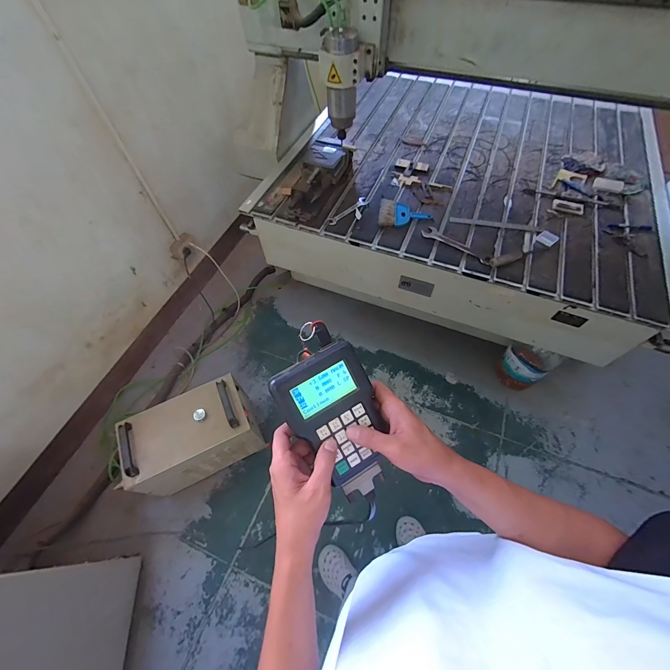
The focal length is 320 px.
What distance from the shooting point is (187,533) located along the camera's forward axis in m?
1.305

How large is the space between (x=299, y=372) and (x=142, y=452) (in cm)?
113.3

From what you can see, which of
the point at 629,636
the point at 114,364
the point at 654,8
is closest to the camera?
the point at 629,636

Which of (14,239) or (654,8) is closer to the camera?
(654,8)

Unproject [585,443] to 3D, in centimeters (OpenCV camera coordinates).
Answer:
(116.0, 50.2, 146.9)

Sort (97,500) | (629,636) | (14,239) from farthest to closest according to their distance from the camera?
1. (97,500)
2. (14,239)
3. (629,636)

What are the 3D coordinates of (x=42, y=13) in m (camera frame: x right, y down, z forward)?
(-0.860, -0.945, 0.932)

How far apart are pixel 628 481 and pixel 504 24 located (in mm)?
1777

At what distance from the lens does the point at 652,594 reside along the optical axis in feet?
0.757

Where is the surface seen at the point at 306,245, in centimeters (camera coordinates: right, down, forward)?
(-10.9, -34.5, 122.4)

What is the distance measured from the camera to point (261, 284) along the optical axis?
1922 millimetres

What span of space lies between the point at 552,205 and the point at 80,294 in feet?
6.140

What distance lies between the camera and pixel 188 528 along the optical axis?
1.316m

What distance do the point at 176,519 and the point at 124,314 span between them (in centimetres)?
95.9

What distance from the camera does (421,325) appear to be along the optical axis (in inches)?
67.99

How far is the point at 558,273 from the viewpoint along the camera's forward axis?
1.002m

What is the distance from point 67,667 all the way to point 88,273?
1293 mm

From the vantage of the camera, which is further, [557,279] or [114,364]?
[114,364]

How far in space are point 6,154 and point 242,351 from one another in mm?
1131

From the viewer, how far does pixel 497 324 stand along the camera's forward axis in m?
1.172

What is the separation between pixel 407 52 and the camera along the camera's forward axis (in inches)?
41.98

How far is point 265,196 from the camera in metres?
1.237

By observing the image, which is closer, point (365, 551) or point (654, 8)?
point (654, 8)
